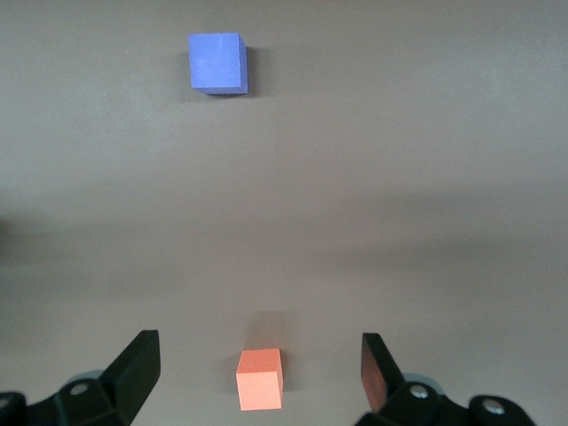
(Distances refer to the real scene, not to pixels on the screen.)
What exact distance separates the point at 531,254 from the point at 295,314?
0.361 metres

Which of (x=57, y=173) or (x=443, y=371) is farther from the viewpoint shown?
(x=443, y=371)

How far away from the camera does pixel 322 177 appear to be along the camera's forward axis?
485 millimetres

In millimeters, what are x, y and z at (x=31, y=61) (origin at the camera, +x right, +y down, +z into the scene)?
(-344, -207, 460)

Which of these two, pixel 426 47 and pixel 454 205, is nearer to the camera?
pixel 426 47

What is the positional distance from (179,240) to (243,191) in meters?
0.123

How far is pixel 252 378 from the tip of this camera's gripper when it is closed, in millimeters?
375

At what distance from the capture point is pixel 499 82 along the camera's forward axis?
45.2 cm

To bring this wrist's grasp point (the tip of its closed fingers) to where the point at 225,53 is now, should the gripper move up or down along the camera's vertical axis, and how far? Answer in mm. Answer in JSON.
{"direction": "up", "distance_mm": 247}

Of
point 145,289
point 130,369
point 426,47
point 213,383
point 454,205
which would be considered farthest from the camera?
point 213,383

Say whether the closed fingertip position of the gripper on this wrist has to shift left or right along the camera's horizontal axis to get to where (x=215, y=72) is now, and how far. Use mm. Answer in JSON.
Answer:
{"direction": "left", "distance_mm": 73}

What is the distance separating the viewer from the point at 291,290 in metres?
0.523

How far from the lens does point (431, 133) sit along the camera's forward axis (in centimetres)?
46.8

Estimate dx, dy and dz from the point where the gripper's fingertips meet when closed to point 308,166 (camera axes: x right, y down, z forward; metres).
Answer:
(0.042, -0.127, 0.318)

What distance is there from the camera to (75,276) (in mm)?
526

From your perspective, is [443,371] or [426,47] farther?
[443,371]

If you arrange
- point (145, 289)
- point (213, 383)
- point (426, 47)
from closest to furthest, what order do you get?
point (426, 47), point (145, 289), point (213, 383)

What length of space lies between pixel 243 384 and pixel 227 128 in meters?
0.367

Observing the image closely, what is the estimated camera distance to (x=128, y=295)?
0.531 meters

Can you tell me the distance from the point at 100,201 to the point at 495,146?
0.566 metres

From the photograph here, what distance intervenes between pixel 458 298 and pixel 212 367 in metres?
0.402

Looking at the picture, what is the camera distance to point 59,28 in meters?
0.451

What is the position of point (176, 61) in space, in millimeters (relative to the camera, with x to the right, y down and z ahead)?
(-147, -204, 456)

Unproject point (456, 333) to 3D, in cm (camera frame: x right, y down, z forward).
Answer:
(26.6, 18.6, 53.2)

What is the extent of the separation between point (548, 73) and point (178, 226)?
0.545 m

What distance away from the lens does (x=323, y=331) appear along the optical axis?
0.536 metres

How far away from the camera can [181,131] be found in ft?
1.561
